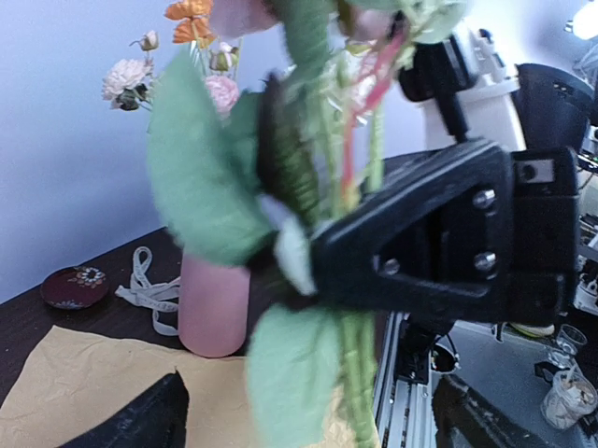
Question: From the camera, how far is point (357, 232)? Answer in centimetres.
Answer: It's 7.4 centimetres away.

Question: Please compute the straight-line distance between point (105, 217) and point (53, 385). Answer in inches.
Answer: ~18.3 inches

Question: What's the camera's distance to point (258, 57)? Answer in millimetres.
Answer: I'd estimate 739 millimetres.

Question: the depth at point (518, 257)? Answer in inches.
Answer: Its depth is about 3.9 inches.

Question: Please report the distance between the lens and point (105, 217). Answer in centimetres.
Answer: It's about 67.9 centimetres away.

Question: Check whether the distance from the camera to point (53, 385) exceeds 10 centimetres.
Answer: yes

